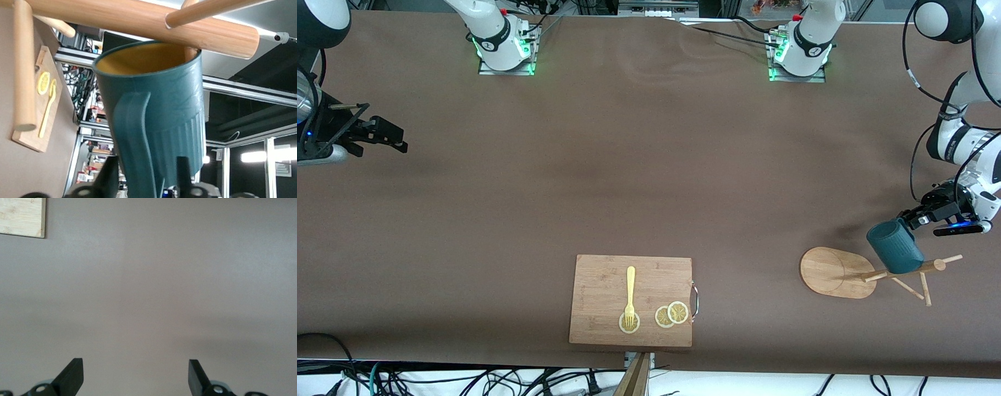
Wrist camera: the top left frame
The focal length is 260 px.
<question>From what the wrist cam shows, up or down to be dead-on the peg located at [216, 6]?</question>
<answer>To aim directly at the peg located at [216, 6], the end effector must shift, in its own camera frame, up.</answer>
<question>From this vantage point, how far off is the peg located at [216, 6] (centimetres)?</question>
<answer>Looking through the camera, the peg located at [216, 6] is about 13.3 cm away.</answer>
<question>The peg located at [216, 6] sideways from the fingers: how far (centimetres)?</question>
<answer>Centering the tool tip on the peg located at [216, 6] calls for a sideways translation of 3.7 cm right.</answer>
